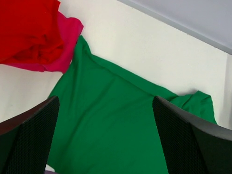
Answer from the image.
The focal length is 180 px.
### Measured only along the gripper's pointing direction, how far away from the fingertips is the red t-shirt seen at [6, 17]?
Close to 26.5cm.

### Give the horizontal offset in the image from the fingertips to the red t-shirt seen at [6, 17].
It comes to 21.3cm left.

